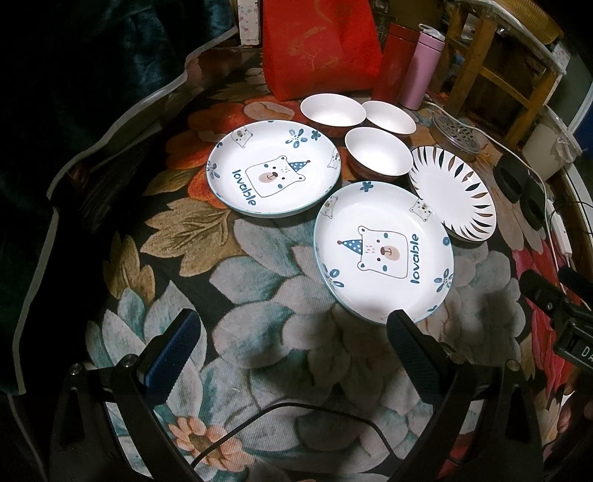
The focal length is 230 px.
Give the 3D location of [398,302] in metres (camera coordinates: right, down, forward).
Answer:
(0.120, 0.064, 0.243)

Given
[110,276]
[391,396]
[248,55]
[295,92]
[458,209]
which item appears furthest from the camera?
[248,55]

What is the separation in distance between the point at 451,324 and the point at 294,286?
21.7cm

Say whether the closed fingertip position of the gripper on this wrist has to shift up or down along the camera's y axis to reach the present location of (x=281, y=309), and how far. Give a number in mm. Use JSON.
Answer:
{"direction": "down", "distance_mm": 34}

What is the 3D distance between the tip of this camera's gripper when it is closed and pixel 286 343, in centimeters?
12.0

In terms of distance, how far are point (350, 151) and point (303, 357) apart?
0.265 m

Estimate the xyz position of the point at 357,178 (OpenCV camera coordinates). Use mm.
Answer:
(95, -106, 329)

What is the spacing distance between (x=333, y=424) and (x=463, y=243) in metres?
0.317

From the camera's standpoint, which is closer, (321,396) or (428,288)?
(321,396)

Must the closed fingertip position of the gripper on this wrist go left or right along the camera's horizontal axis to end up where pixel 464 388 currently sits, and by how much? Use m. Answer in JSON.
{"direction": "right", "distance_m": 0.056}

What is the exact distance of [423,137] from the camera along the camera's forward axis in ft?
1.315

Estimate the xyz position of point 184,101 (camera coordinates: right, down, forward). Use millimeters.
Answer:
(-259, -340, 406)

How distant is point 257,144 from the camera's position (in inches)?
13.21

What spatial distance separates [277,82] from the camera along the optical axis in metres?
0.374

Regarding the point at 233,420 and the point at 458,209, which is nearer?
the point at 233,420

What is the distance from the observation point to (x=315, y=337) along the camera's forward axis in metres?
0.233

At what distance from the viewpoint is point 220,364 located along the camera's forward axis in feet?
0.702

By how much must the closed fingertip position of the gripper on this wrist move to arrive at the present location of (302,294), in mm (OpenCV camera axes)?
(9, 18, 123)

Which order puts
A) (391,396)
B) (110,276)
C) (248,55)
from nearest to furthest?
1. (391,396)
2. (110,276)
3. (248,55)

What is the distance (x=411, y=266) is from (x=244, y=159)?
28.0 centimetres

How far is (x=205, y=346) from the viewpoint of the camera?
22.1cm

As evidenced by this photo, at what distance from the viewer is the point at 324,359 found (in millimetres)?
223

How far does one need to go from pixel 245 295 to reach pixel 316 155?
226 millimetres

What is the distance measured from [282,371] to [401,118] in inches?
18.26

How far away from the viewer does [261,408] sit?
0.197 metres

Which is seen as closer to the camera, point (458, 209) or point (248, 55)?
point (458, 209)

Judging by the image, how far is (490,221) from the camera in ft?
0.940
